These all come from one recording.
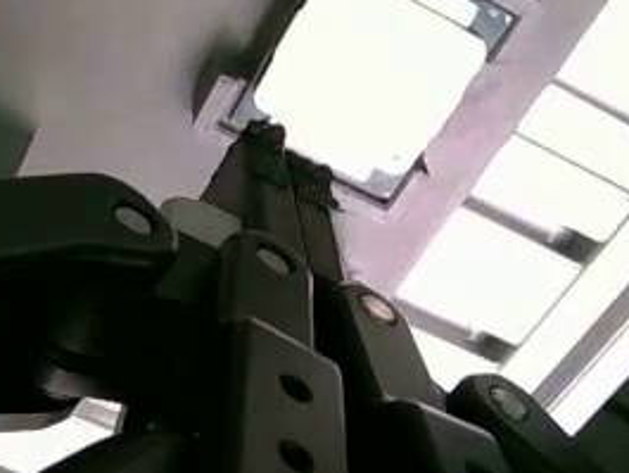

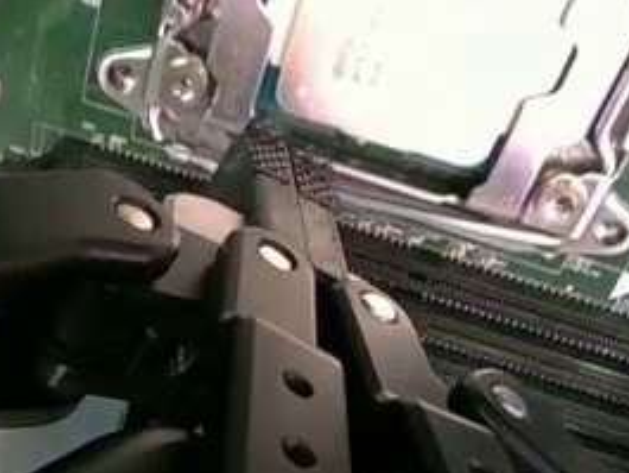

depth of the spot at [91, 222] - 0.103 meters
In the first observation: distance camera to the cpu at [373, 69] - 0.219 meters
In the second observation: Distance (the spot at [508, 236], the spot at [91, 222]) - 0.096 meters
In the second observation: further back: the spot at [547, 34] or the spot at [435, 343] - The spot at [435, 343]
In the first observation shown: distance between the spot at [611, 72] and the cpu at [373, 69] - 0.067 meters
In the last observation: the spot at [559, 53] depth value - 0.157 meters
